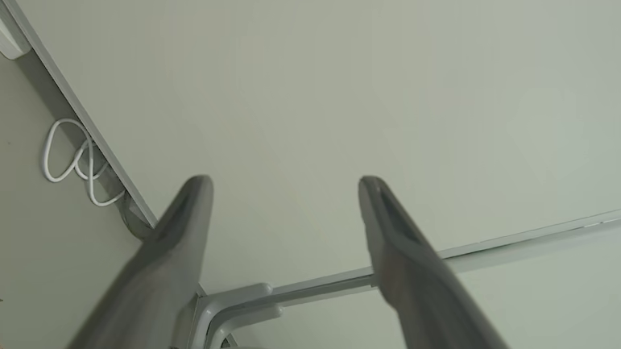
Input: Tell me how far into the scene the spot at 450,189 sits, measured from the camera.
Output: Approx. 80.8 centimeters.
Input: Guess how far the spot at 366,286 is from the lens.
Output: Approx. 95.6 centimeters.
Input: How far is the spot at 120,193 from me, looking through this camera?
Output: Approx. 86.5 centimeters.
Input: What distance is the spot at 560,49 from the camera at?
Output: Approx. 65.6 centimeters.
Input: For the spot at 576,158 and the spot at 591,277, which is farther from the camera?
Output: The spot at 591,277.
Input: Can you tell how far the spot at 84,159 is from the camera?
Output: Approx. 78.8 centimeters.
